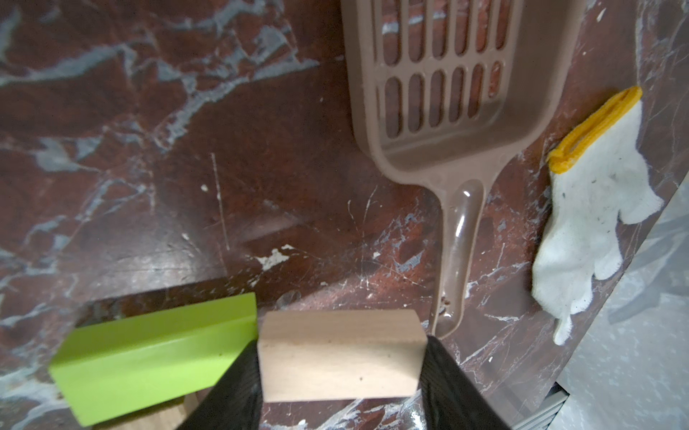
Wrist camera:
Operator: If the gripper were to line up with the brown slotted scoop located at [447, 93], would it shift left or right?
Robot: Right
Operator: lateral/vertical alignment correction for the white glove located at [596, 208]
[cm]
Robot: 18.3 centimetres right, then 1.4 centimetres up
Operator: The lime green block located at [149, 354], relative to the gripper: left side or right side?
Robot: Left
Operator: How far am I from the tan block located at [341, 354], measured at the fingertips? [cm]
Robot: 1.3 centimetres
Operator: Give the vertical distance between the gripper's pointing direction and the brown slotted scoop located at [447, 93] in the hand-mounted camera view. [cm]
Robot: 8.5 centimetres up
